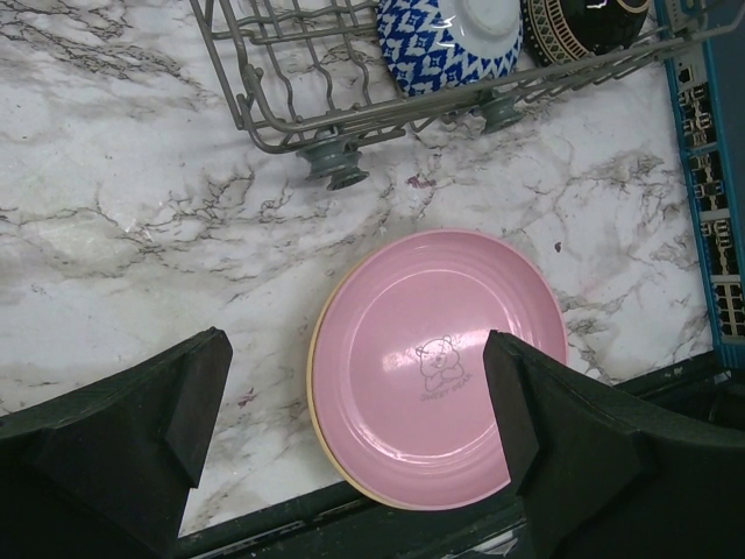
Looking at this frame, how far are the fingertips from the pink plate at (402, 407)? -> 19.9 cm
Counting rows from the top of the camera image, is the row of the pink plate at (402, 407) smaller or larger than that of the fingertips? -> larger
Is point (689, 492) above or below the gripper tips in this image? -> below
